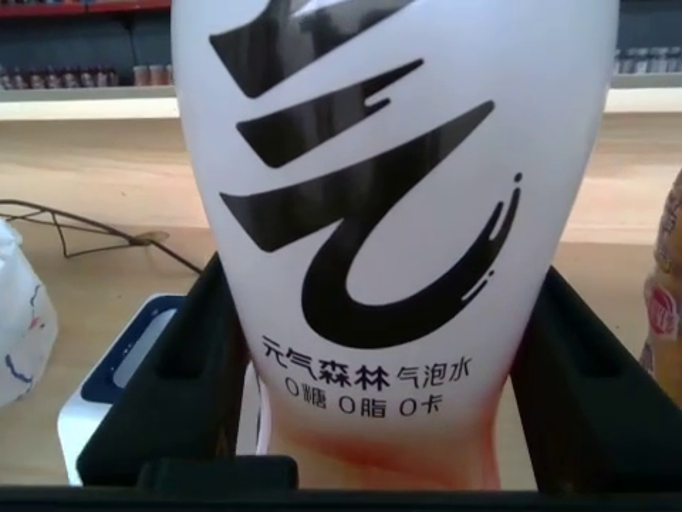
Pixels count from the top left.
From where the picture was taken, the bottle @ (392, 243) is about 6.7 centimetres away.
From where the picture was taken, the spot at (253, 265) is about 7.6 centimetres away.
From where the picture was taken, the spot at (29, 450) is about 28.2 centimetres away.
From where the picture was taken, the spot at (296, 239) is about 6.9 centimetres away.
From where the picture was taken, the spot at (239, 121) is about 6.3 centimetres away.
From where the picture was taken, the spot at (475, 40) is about 5.4 centimetres away.
